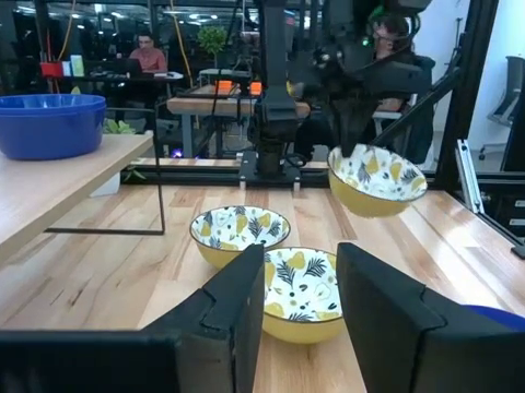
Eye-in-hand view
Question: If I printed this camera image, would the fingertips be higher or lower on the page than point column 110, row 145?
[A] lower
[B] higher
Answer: [A]

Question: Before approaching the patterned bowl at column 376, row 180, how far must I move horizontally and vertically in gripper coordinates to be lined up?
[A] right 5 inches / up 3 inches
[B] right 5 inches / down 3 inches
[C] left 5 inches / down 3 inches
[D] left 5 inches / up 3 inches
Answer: [B]

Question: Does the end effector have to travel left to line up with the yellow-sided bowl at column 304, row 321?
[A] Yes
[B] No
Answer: [B]

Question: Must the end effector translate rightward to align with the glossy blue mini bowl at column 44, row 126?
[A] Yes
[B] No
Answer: [B]

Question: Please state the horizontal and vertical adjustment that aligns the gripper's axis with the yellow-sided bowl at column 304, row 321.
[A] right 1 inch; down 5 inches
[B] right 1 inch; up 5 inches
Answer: [A]

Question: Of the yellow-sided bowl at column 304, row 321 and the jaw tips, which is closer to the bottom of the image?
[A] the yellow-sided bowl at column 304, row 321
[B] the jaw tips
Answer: [A]

